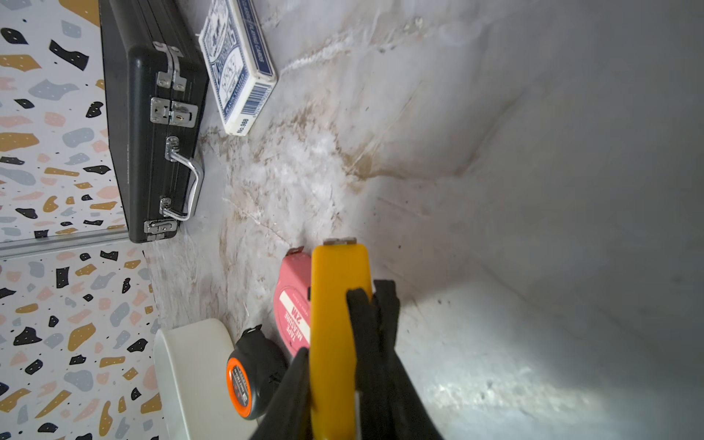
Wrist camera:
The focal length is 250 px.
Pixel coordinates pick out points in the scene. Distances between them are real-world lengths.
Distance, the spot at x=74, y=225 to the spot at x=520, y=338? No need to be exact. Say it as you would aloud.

One hundred centimetres.

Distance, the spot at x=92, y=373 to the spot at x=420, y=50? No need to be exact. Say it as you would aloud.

Ninety-six centimetres.

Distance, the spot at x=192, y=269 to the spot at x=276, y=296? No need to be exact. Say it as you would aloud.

Thirty centimetres.

